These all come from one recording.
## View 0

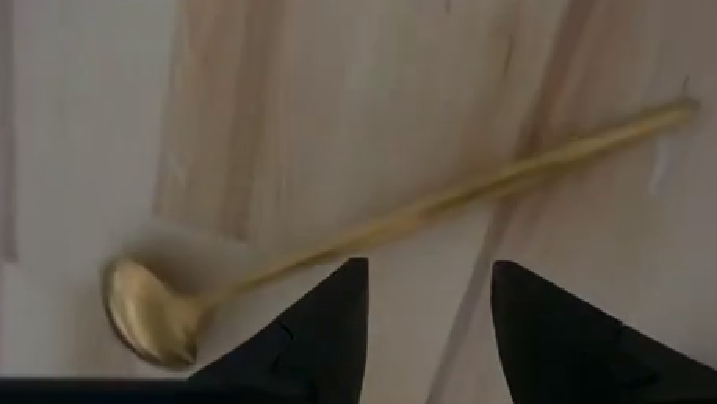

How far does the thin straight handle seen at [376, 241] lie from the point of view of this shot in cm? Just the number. 13.3
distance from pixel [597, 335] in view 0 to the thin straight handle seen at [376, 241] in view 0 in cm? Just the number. 7.1
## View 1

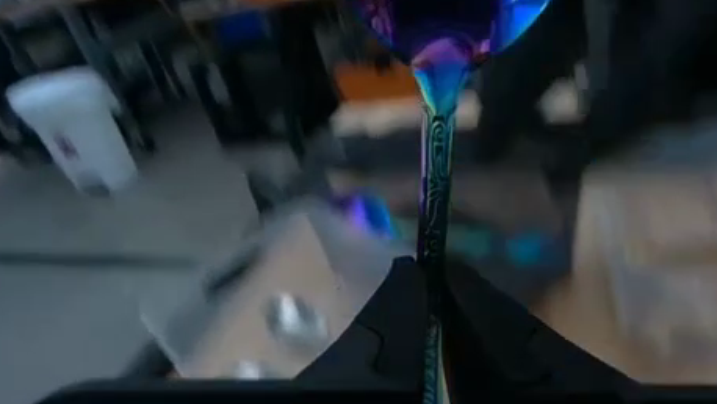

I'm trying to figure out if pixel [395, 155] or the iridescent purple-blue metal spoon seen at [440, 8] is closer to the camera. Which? iridescent purple-blue metal spoon seen at [440, 8]
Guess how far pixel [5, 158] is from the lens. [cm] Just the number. 397.3
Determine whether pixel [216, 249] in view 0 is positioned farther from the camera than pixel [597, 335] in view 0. Yes
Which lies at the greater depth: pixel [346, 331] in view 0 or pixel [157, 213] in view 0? pixel [157, 213] in view 0
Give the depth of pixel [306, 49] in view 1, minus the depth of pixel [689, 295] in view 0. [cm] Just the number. 275.1
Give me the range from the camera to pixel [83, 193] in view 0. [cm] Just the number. 14.2
